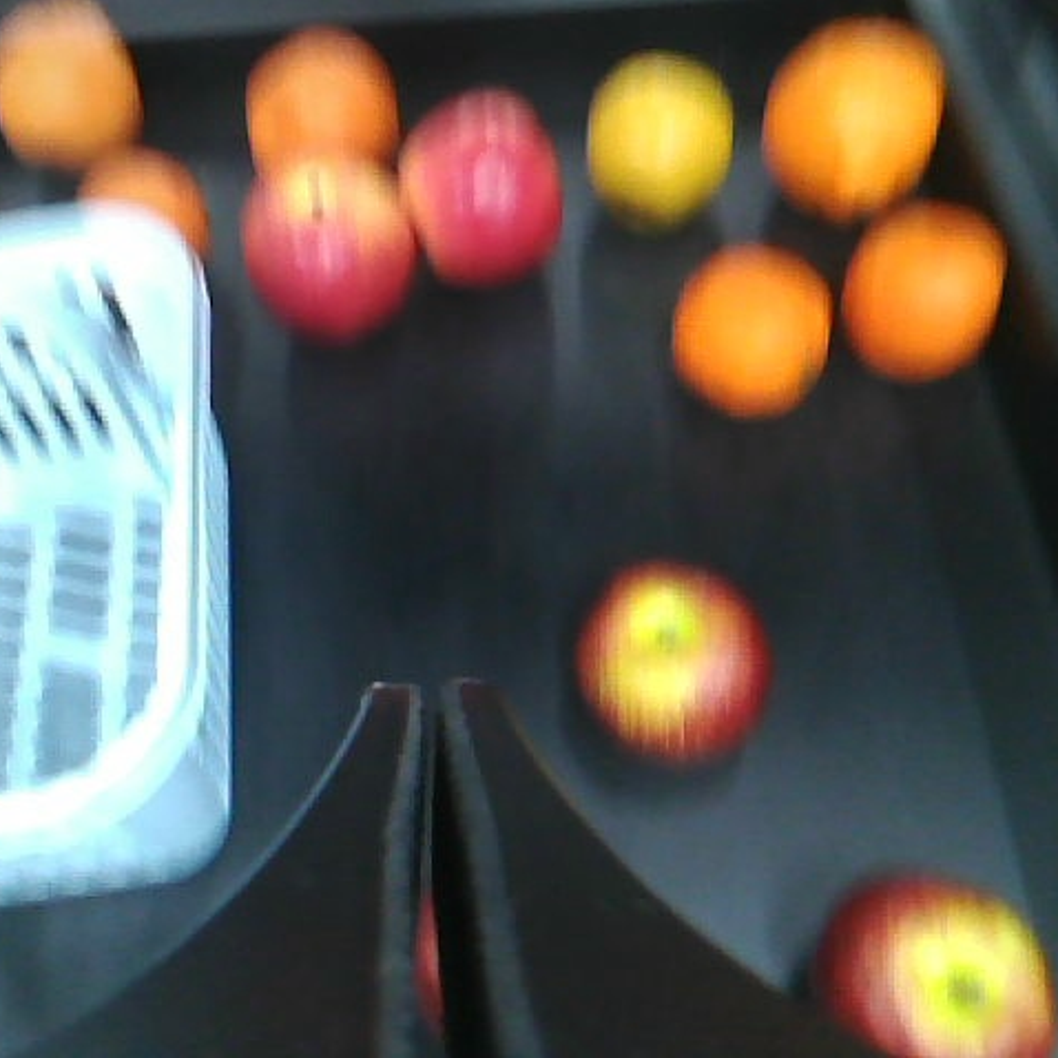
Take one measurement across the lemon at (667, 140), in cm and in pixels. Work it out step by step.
Physical size ≈ 8.1 cm
Endpoints: (587, 140), (731, 140)
Apparent size = 731 − 587 = 144 px
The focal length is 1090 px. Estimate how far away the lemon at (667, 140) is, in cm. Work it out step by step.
Depth = focal length × physical size ÷ apparent size = 1090 × 8.1 ÷ 144 = 61.3 cm
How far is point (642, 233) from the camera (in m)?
0.662
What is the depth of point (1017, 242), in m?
0.534
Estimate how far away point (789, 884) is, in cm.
44.1
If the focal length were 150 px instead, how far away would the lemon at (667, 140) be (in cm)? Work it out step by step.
Depth = focal length × physical size ÷ apparent size = 150 × 8.1 ÷ 144 = 8.4 cm
